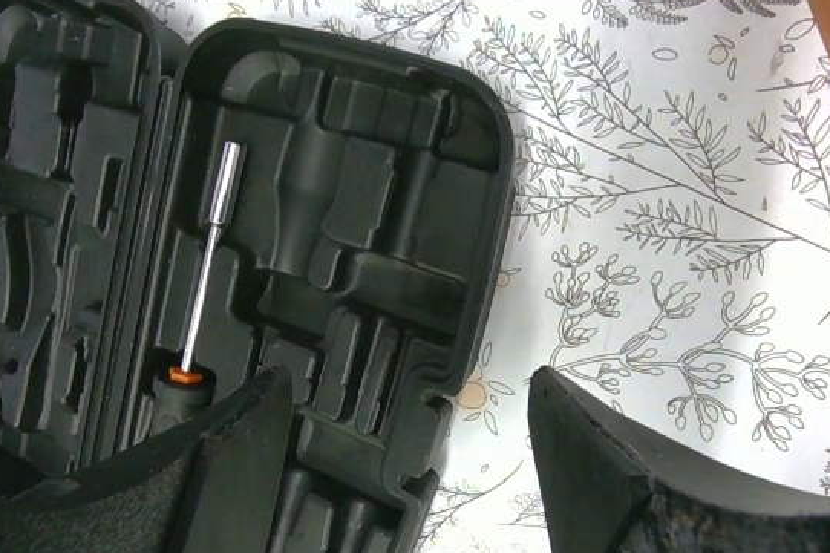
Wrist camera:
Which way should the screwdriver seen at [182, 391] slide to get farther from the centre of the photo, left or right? Left.
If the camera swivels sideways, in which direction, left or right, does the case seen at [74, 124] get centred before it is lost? Left.
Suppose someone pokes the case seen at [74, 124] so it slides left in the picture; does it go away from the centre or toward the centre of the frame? Away from the centre.
